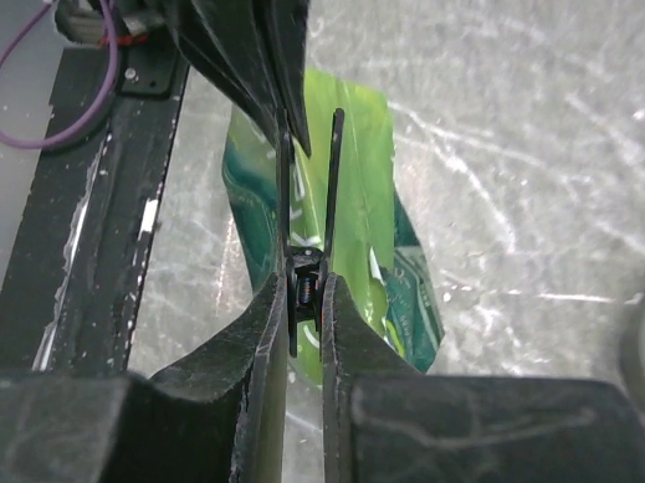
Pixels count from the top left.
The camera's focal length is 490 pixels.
Input: which is nearer, point (108,286) or point (617,3)
Output: Should be point (108,286).
Input: Is it the case that point (605,63) is closer to the camera than point (56,361)?
Output: No
Input: Find the depth of point (198,78). Round it.
Output: 47 centimeters, roughly.
